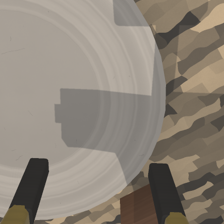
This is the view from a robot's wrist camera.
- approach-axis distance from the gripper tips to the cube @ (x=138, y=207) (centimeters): 10
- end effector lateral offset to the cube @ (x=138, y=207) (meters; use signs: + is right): +0.04
